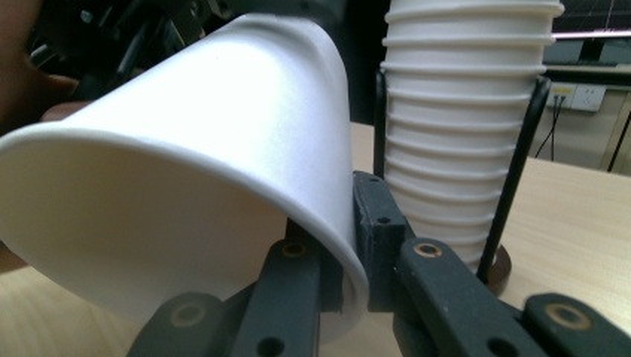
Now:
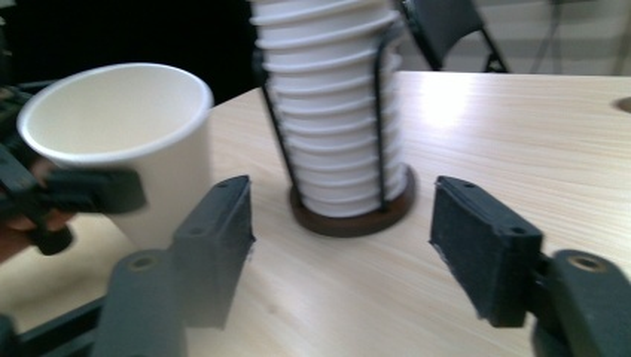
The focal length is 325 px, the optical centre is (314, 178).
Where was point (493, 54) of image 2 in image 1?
hidden
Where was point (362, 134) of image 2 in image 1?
[487, 187]
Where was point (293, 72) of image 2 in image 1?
[434, 101]
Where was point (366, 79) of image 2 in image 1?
[515, 126]
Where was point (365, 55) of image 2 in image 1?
[522, 99]
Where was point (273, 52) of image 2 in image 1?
[409, 76]
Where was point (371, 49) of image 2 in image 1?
[529, 95]
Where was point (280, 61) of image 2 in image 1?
[416, 87]
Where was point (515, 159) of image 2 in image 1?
[602, 249]
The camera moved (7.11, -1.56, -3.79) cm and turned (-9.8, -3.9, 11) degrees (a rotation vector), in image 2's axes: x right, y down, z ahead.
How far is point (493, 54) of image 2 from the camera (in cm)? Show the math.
Same point in image 1: hidden, so can't triangulate
Estimated depth ≈ 99.7 cm
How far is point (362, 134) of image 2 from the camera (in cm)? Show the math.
Same point in image 1: (487, 187)
Lens distortion: small
Without the rotation = (487, 187) rotated by (9.8, 3.9, -11) degrees = (513, 93)
Parallax in x = 513 - 362 = 151 px
Pixels from centre = 513 - 314 = 199 px
Depth = (focal length * move right - pixels from centre * move ahead) / parallax = (325 * 7.11 - 199 * (-3.79)) / 151 = (2310.75 - (-754.21)) / 151 = 3064.96 / 151 = 20.3 cm
